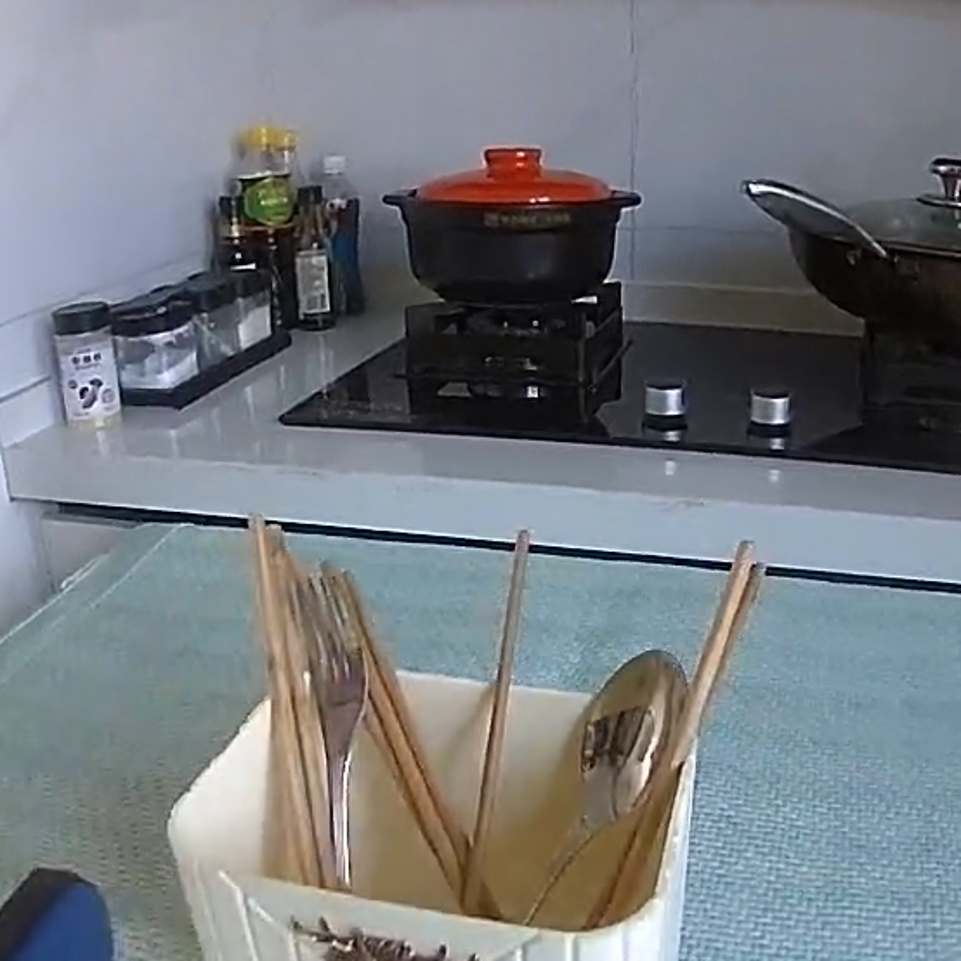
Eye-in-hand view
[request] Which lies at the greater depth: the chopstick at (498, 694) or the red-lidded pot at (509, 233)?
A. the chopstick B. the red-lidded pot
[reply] B
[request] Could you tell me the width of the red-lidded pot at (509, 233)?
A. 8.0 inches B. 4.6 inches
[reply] A
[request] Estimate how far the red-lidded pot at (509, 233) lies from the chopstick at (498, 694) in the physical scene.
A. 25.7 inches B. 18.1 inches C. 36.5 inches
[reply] A
